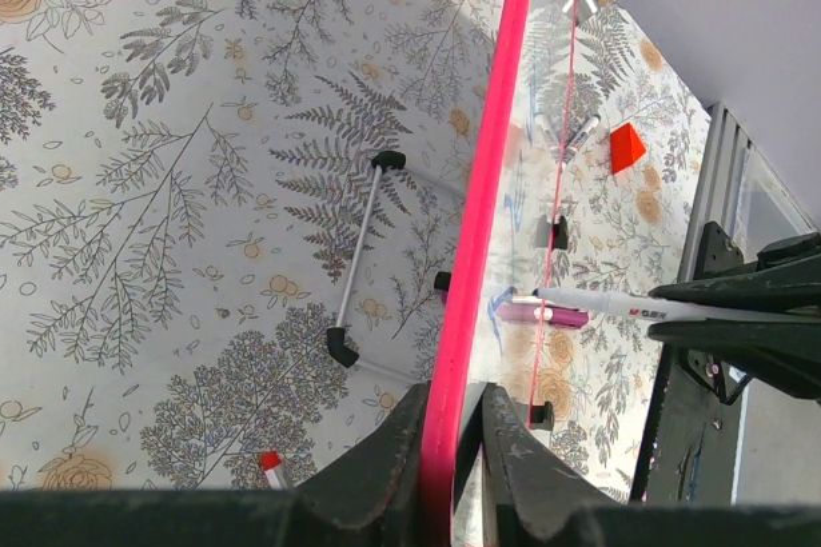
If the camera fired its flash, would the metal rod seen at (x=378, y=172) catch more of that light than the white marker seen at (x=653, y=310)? no
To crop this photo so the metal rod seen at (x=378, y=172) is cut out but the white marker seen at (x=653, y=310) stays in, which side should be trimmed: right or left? left
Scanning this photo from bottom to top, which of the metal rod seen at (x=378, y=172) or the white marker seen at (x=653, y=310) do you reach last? the metal rod
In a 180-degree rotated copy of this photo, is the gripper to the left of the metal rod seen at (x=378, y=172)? yes
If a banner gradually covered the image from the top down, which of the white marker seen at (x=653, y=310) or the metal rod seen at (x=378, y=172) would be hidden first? the metal rod
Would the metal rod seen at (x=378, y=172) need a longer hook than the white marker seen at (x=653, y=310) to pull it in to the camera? yes
